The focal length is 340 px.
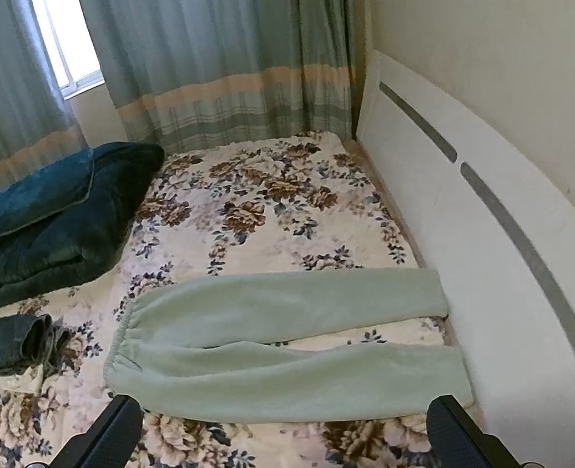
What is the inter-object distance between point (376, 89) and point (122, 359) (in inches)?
55.24

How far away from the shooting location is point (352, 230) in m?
1.115

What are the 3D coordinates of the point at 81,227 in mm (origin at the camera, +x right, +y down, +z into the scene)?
(-724, -54, 1081)

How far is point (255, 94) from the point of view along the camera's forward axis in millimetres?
1619

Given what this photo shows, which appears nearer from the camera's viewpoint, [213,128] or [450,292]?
[450,292]

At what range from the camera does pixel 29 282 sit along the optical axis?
105.4 centimetres

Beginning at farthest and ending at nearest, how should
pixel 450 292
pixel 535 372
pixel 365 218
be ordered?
pixel 365 218
pixel 450 292
pixel 535 372

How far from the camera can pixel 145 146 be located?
5.080ft

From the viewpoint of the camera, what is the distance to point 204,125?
170.3 cm

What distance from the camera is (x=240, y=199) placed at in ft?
4.281

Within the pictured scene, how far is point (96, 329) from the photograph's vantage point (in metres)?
0.924

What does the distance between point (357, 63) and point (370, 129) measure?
38.1 cm

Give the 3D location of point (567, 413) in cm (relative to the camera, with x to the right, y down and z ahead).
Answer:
(49.9, 28.3, 40.0)

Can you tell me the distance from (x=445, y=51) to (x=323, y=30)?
715 millimetres

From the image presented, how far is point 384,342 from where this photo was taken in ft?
2.654

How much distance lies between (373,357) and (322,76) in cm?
130.7

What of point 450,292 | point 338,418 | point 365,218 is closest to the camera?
point 338,418

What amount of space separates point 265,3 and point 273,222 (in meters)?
1.043

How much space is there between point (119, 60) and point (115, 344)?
137.9 cm

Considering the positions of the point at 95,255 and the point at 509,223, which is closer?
the point at 509,223

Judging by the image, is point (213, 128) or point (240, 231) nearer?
point (240, 231)

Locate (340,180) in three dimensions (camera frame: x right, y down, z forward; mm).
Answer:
(202, -210, 1332)

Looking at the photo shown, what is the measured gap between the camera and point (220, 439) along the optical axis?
66.0 centimetres
